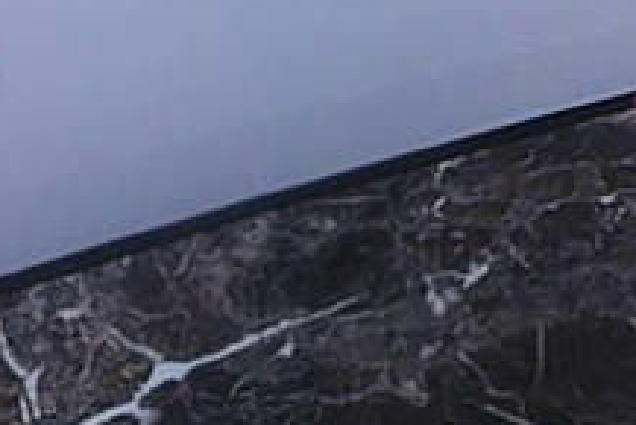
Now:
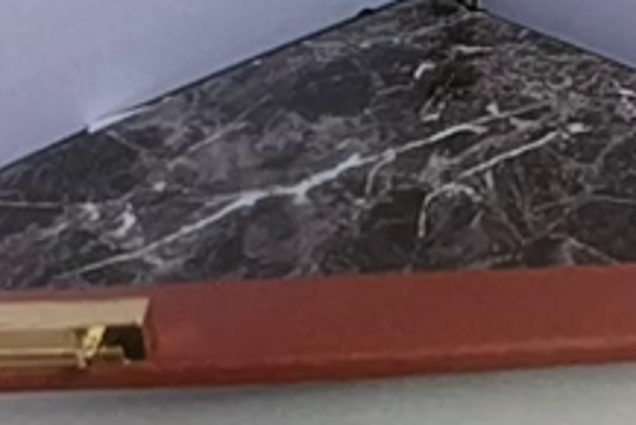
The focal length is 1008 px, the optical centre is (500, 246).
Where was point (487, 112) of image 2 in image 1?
out of view
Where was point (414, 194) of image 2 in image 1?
out of view
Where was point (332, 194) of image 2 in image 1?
out of view
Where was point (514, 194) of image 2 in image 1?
out of view
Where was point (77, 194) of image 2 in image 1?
out of view
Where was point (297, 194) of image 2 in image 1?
out of view
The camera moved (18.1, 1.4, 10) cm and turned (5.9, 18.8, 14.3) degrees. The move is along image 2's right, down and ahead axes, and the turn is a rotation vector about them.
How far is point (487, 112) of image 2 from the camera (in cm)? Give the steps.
Same point in image 1: out of view, so can't triangulate
Depth ≈ 64.8 cm
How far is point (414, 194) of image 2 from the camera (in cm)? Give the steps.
Same point in image 1: out of view, so can't triangulate
Depth ≈ 56.3 cm
